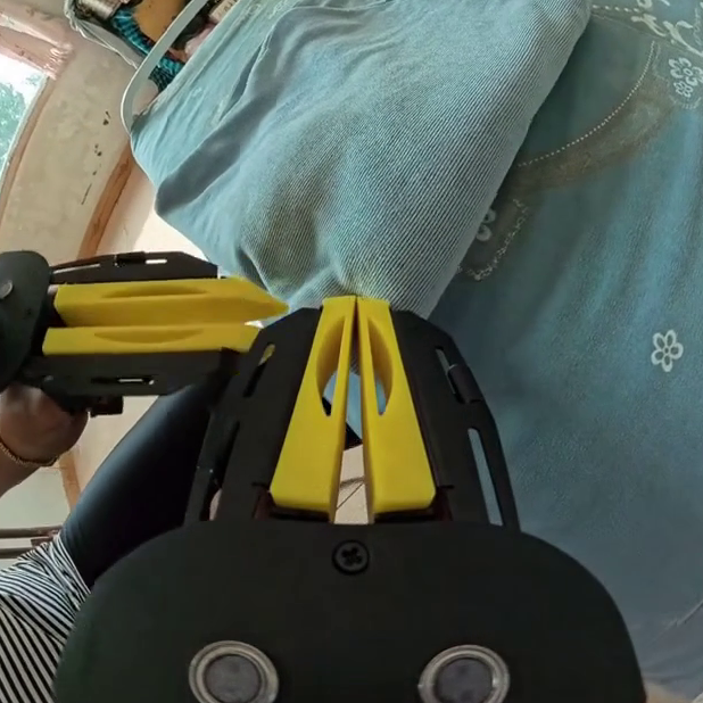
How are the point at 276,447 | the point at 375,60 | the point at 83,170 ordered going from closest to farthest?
the point at 276,447
the point at 375,60
the point at 83,170

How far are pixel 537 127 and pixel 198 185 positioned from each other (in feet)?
1.220

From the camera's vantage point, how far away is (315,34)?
0.895 feet

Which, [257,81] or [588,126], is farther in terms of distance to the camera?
[257,81]

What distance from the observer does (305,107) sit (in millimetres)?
260

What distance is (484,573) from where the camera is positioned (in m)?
0.046

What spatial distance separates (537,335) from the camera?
0.628ft

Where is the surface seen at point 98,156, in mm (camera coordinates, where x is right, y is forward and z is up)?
(-2463, 2078, 1773)

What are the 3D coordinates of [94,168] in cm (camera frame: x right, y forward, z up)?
(-253.0, 214.2, 167.9)

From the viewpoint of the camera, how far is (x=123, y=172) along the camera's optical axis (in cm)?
238.3

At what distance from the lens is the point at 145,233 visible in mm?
2114

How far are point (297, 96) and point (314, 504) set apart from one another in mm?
387

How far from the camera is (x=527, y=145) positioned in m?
0.198

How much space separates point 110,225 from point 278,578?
147.11 inches

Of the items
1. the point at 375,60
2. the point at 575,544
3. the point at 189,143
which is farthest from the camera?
the point at 189,143

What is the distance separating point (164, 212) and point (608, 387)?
0.492 m

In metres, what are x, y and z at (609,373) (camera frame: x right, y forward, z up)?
(0.163, 0.163, -0.019)

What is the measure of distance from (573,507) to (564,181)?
22.8 centimetres

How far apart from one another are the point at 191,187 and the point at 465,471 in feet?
1.358

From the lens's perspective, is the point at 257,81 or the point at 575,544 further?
the point at 257,81

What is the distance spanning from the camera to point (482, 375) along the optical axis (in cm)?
21.0

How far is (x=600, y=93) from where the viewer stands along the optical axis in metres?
0.159

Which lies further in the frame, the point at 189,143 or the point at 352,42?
the point at 189,143
